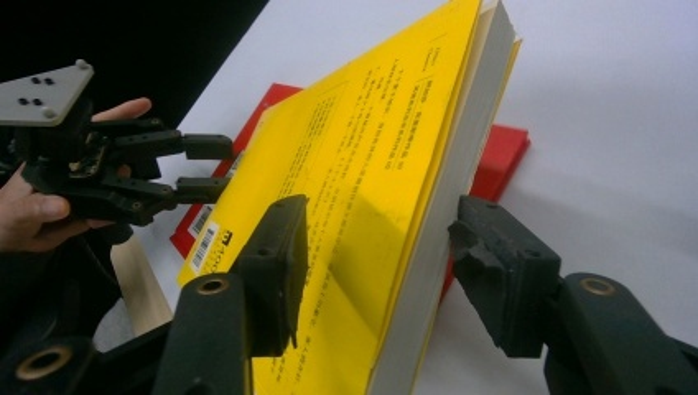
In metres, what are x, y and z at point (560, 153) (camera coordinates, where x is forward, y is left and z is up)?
(0.171, -0.102, 0.021)

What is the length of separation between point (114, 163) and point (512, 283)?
308 millimetres

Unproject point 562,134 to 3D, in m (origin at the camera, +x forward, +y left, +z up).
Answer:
(0.175, -0.105, 0.031)

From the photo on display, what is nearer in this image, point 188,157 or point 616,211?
point 616,211

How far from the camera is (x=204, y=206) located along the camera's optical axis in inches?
12.34

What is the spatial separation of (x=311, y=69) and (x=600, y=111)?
0.783 ft

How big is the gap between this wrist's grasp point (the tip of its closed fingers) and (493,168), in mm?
91

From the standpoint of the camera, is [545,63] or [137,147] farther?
[137,147]

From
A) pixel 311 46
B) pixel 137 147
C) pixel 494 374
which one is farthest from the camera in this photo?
pixel 311 46

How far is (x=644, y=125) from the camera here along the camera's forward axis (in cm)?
15.5

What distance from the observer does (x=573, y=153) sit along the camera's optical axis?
167 mm

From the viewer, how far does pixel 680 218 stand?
135mm

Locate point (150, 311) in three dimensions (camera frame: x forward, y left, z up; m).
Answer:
(0.344, 0.192, -0.111)

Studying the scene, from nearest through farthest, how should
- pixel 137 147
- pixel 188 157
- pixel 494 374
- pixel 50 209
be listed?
1. pixel 494 374
2. pixel 50 209
3. pixel 137 147
4. pixel 188 157

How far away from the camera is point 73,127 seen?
0.773ft

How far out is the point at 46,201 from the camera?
0.235 metres

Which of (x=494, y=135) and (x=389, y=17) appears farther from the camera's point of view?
(x=389, y=17)

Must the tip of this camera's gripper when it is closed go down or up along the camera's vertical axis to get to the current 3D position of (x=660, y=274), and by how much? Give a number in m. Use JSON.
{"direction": "down", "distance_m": 0.022}

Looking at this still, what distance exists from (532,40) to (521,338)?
0.644ft

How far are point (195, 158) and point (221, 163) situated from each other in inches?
0.95

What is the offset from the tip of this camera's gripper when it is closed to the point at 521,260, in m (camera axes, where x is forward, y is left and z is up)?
(-0.043, -0.025, -0.006)

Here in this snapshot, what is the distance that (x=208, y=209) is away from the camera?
30.9 cm

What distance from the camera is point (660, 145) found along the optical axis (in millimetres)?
149

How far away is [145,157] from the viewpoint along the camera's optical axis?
0.297m

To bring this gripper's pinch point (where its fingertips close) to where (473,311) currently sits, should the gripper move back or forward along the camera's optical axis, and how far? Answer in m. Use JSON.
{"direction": "forward", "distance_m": 0.049}

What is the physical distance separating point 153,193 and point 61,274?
0.200 meters

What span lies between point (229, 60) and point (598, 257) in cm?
44.8
